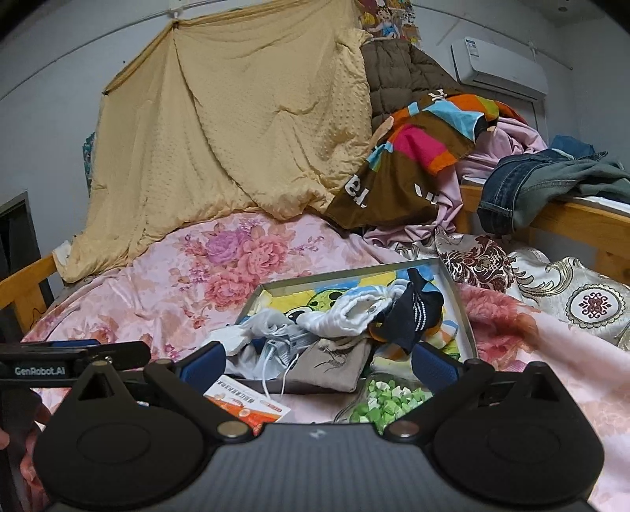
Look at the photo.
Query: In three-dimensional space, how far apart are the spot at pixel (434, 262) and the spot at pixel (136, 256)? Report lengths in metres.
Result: 0.826 metres
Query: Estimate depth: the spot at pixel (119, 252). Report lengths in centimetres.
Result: 76.5 centimetres
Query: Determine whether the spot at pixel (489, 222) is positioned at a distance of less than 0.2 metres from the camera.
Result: No
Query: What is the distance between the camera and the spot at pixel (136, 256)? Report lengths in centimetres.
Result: 78.3 centimetres
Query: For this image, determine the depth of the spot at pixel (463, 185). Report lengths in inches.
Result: 23.2 inches
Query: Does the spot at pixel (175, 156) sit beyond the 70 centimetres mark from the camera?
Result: Yes
